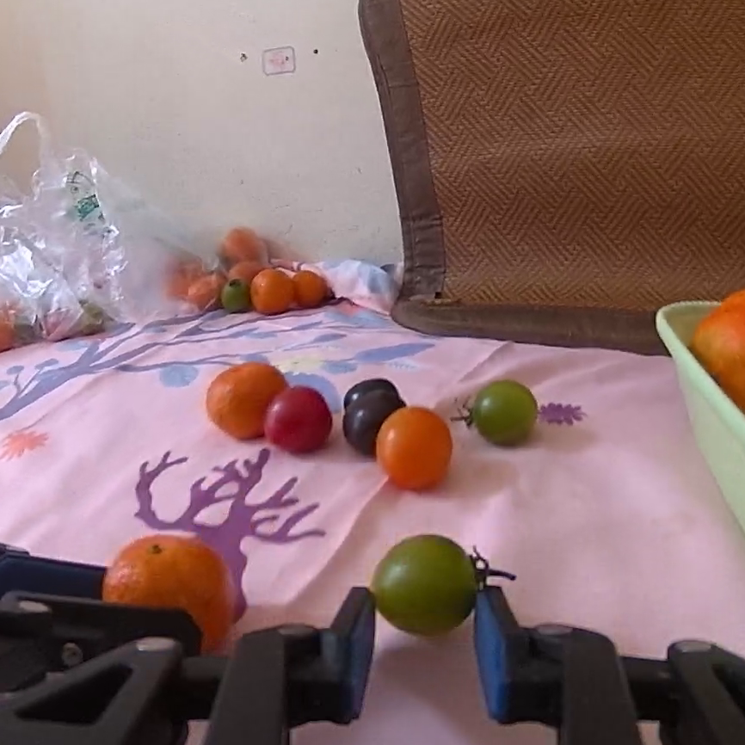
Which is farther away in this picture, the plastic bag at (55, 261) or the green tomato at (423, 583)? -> It's the plastic bag.
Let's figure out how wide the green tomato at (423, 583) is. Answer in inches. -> I'd say 0.9 inches.
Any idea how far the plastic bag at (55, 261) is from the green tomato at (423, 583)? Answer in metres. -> My estimate is 0.537 metres.
